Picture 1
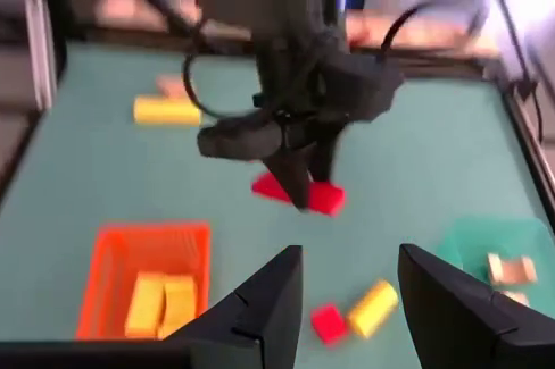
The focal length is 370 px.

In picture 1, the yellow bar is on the left.
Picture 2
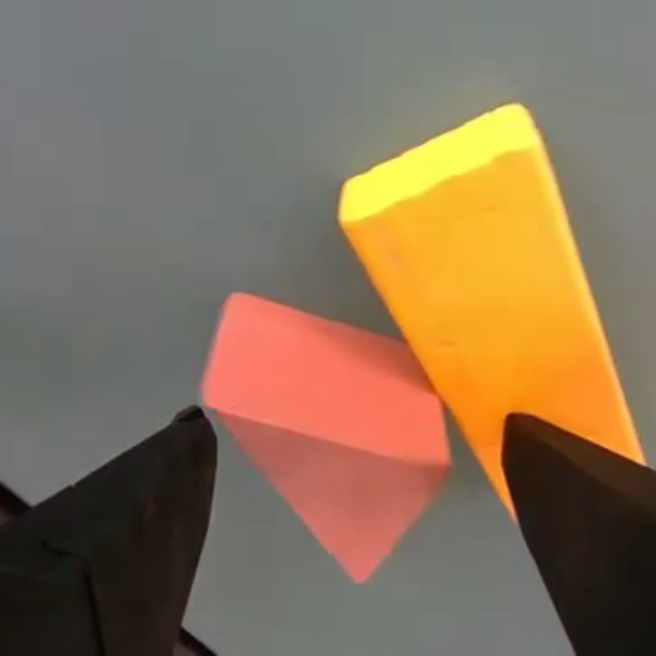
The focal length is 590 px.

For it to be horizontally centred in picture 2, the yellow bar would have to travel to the left.
